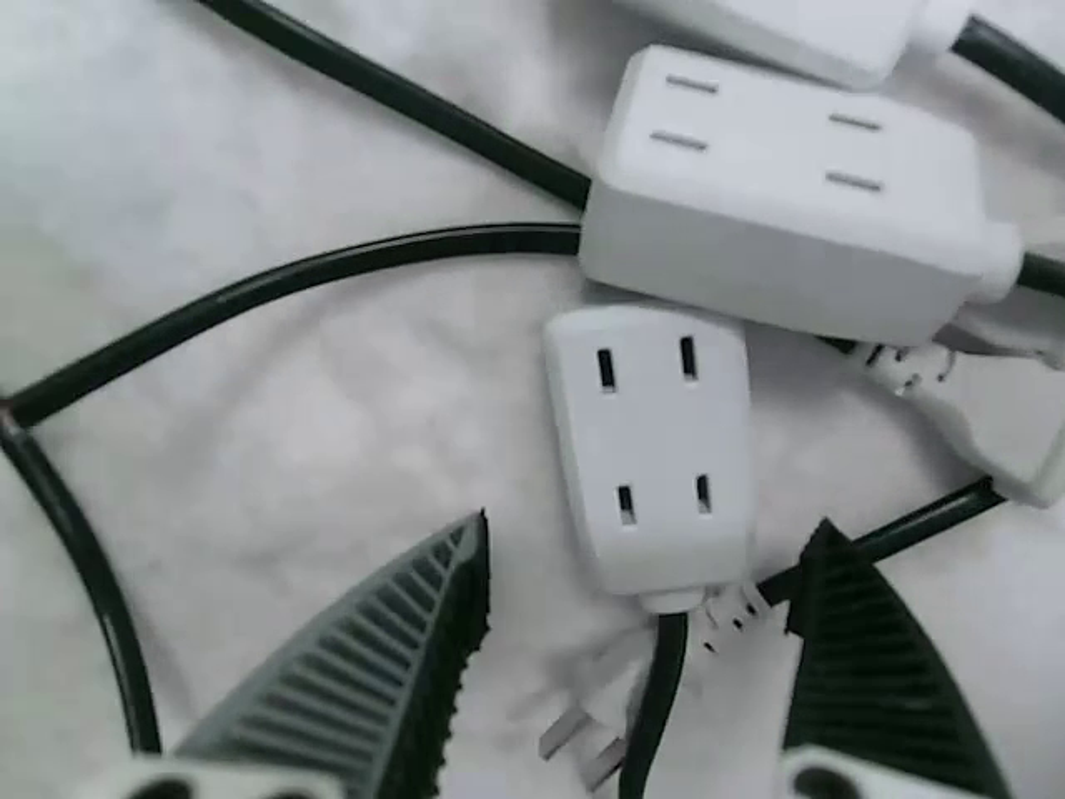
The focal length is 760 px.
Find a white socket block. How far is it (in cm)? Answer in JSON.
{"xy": [641, 401], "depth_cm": 10.7}
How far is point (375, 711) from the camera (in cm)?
8.8
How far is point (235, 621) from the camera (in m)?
0.14
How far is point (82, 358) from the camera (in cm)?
11.5
